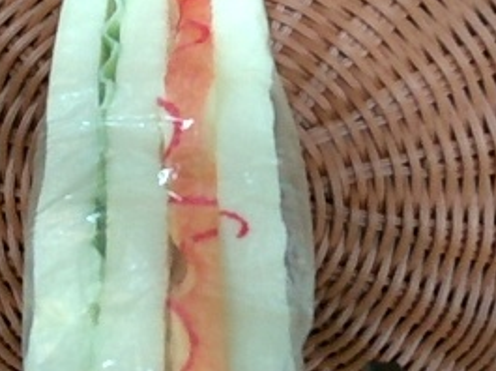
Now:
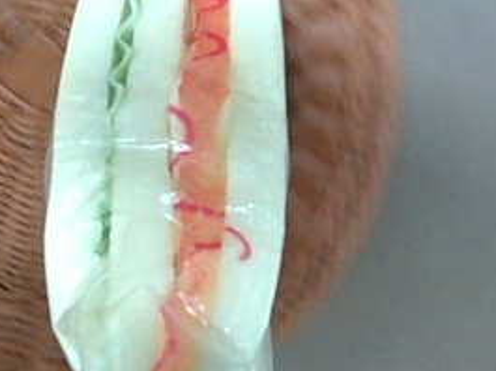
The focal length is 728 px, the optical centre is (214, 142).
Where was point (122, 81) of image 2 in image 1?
moved
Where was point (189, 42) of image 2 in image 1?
moved
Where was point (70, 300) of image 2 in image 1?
moved
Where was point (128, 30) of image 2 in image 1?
moved
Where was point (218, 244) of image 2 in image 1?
moved
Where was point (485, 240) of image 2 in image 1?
out of view
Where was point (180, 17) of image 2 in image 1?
moved
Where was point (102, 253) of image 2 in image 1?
moved
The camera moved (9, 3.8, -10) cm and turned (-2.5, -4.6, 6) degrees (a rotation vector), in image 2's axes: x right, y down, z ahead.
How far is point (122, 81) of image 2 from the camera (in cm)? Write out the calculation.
Match in image 1: it moved, so can't triangulate
Estimated depth ≈ 15.9 cm
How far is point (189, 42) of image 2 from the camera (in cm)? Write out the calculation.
Match in image 1: it moved, so can't triangulate
Estimated depth ≈ 16.4 cm
